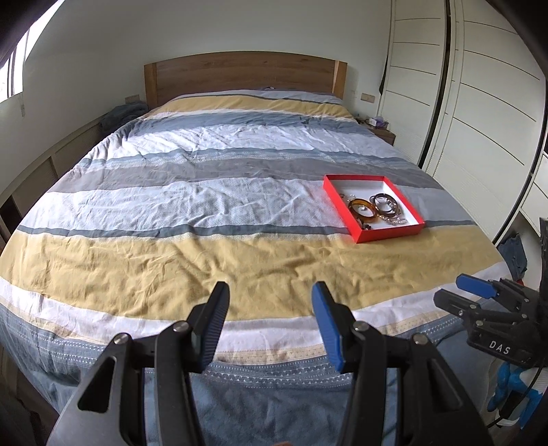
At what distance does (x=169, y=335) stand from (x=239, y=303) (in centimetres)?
23.2

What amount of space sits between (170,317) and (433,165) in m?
1.866

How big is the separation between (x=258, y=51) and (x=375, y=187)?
1.661 metres

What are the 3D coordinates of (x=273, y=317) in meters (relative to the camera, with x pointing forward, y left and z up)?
(0.278, -0.003, -0.120)

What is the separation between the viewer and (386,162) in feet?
2.491

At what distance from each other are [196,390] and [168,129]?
1159 millimetres

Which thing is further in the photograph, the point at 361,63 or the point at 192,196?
the point at 361,63

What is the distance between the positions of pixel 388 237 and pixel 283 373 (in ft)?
1.144

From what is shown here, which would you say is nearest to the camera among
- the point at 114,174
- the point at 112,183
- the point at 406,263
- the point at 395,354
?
the point at 395,354

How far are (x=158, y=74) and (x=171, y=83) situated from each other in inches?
7.06

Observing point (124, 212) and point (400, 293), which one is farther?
point (124, 212)

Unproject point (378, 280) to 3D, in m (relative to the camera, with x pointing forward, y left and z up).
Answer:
(0.337, -0.193, -0.088)

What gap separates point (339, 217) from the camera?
1.498 feet

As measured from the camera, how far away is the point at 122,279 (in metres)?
0.295

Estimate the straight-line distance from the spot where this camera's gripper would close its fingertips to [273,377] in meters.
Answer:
0.160

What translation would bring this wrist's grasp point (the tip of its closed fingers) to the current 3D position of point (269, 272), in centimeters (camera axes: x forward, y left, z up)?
(20.4, 0.3, -3.1)

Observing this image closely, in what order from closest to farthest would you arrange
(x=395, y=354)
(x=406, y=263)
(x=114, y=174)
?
(x=395, y=354)
(x=406, y=263)
(x=114, y=174)

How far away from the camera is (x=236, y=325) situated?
0.265 meters

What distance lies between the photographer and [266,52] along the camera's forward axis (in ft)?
4.377

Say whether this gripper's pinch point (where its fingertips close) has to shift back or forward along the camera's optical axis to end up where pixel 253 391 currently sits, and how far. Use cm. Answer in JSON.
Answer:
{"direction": "forward", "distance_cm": 6.3}

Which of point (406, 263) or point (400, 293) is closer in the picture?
point (400, 293)

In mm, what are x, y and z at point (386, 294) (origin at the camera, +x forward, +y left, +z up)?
(314, -201, -110)

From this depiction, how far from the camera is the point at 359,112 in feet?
5.997

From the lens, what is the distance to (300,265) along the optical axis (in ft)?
1.151

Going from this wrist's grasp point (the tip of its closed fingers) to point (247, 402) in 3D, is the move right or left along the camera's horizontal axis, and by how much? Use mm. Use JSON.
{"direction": "left", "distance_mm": 26}

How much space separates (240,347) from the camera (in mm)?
237

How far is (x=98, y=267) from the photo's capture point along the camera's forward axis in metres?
0.300
